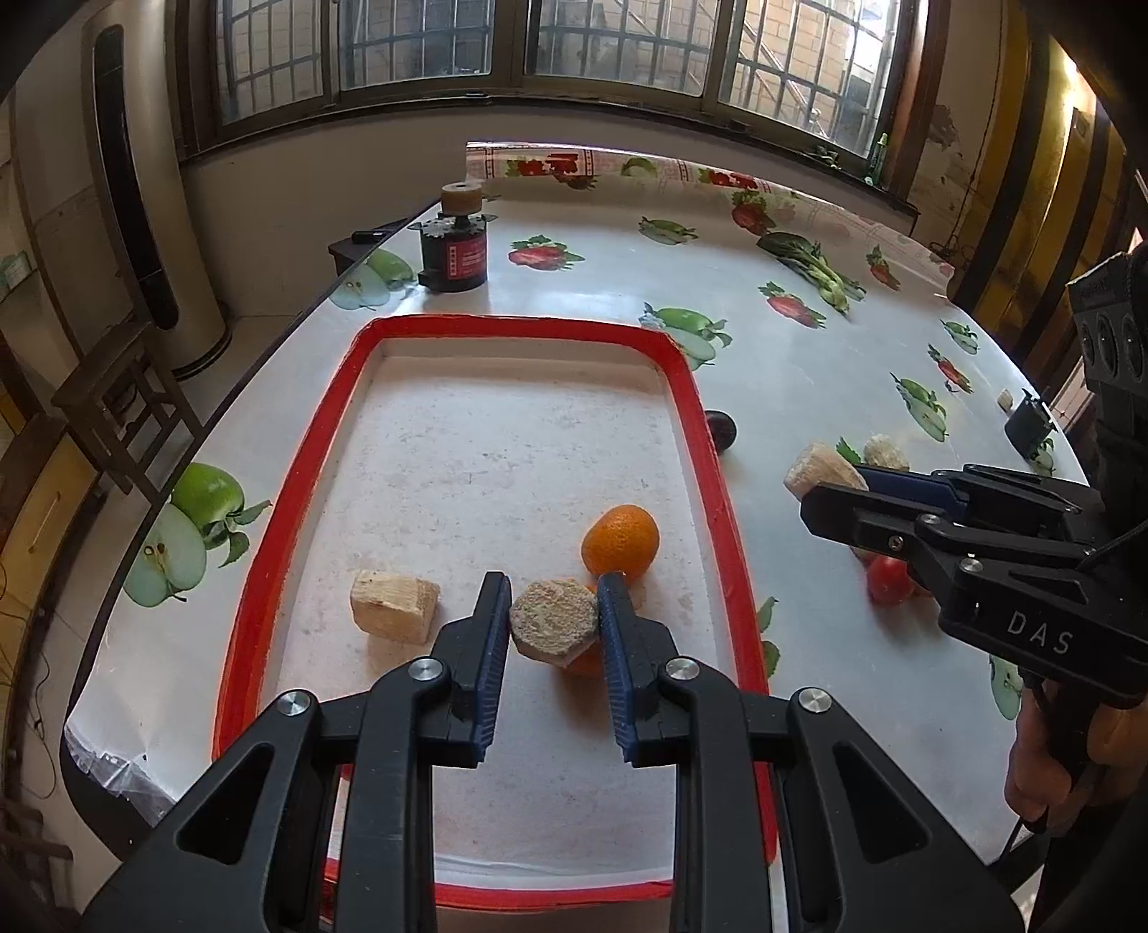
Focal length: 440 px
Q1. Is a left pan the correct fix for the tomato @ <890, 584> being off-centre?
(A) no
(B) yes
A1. (A) no

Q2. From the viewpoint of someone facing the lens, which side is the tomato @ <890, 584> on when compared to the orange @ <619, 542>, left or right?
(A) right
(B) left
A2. (B) left

